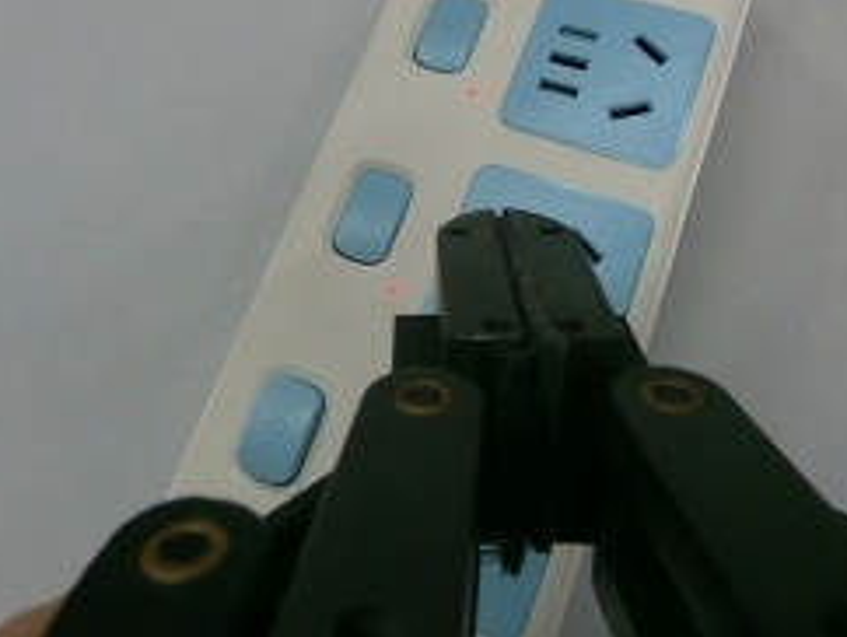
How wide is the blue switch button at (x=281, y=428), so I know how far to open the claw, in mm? 12 mm
